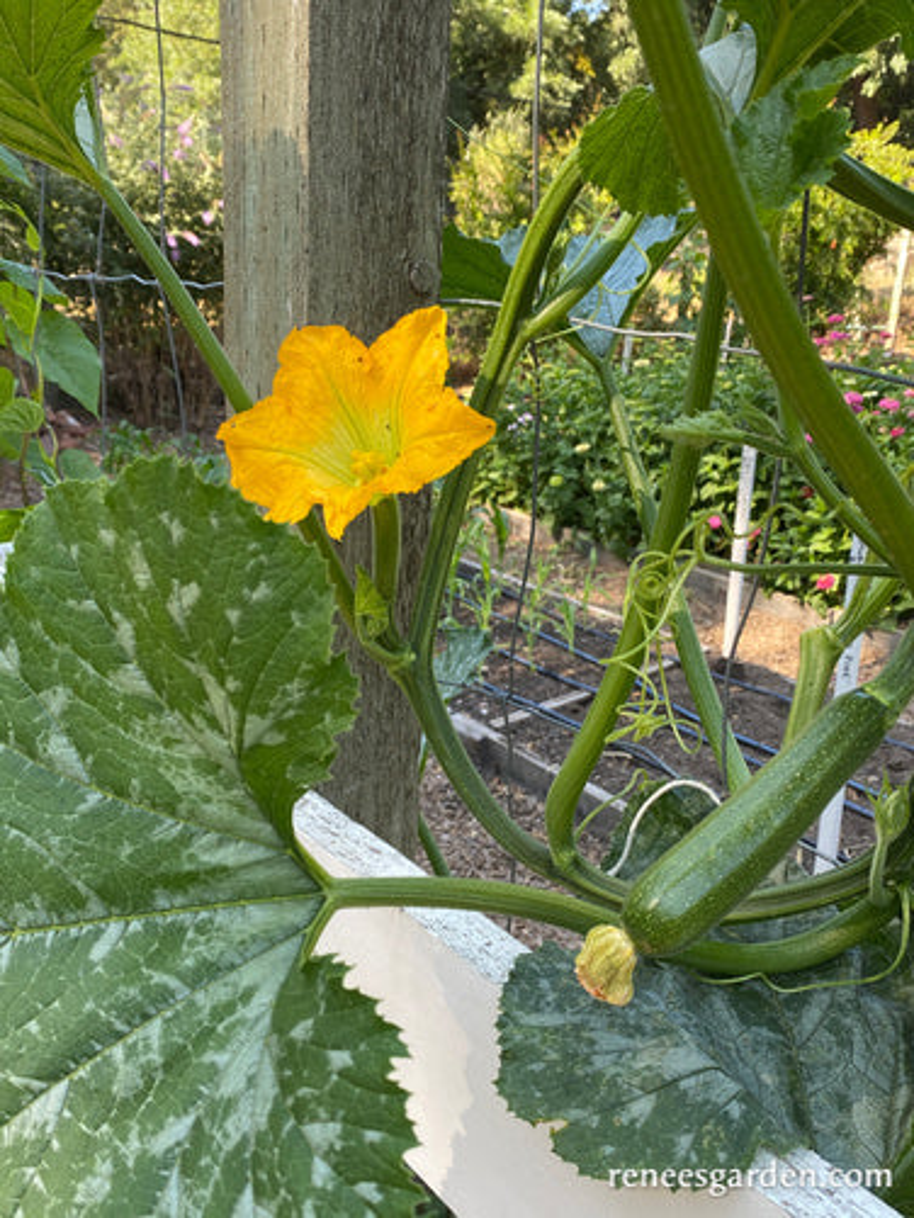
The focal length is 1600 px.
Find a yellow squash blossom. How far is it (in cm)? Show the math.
Position in the image: (353, 421)
Edges: (232, 477), (443, 380)
Size in the image = √((443 - 232)² + (477 - 380)²) = 232 px
Physical size ≈ 10.3 cm
Distance from the camera = focal length · physical size / size in the image = 1600 · 10.3 / 232 = 71.0 cm
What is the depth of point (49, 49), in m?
0.73
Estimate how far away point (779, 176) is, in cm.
58.3
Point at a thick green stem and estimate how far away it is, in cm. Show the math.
Position in the image: (638, 604)
Edges: (565, 871), (720, 278)
Size in the image = √((720 - 565)² + (871 - 278)²) = 613 px
Physical size ≈ 29.7 cm
Distance from the camera = focal length · physical size / size in the image = 1600 · 29.7 / 613 = 77.5 cm
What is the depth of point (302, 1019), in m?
0.65
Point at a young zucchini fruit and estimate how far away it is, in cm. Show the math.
Position in the image: (752, 827)
Edges: (635, 944), (883, 701)
Size in the image = √((883 - 635)² + (944 - 701)²) = 347 px
Physical size ≈ 14.7 cm
Distance from the camera = focal length · physical size / size in the image = 1600 · 14.7 / 347 = 67.8 cm
